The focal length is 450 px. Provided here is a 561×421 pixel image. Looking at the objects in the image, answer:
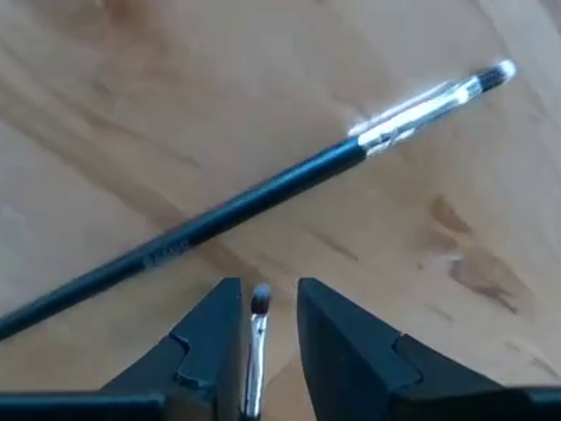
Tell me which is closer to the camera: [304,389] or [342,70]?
[342,70]

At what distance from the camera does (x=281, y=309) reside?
11.5 cm

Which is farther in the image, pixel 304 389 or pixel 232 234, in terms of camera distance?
pixel 304 389

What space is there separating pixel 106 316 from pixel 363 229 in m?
0.065

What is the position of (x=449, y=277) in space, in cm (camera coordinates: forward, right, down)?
(12.5, 4.4, 1.8)

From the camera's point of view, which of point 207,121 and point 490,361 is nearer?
point 207,121

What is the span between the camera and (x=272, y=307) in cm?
11.4

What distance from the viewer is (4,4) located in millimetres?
77

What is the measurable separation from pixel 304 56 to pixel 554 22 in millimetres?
58

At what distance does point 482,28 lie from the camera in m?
0.103

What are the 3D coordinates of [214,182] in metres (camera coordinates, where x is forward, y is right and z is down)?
(0.099, -0.015, -0.006)

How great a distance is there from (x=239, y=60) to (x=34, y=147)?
4.5 cm

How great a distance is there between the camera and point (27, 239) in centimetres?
9.2

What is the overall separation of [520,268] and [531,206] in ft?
0.060

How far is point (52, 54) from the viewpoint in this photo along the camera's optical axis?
82 mm

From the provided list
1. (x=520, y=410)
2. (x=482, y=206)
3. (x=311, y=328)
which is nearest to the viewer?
(x=520, y=410)

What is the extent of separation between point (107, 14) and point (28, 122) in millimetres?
26

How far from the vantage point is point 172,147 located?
0.309ft

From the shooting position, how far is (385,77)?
0.332ft

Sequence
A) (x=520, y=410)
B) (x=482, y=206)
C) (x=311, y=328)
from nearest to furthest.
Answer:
(x=520, y=410) → (x=311, y=328) → (x=482, y=206)

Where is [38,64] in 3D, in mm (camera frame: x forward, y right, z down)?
(82, -46, -28)

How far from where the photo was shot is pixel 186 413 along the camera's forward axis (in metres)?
0.039

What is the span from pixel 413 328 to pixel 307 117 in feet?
0.220
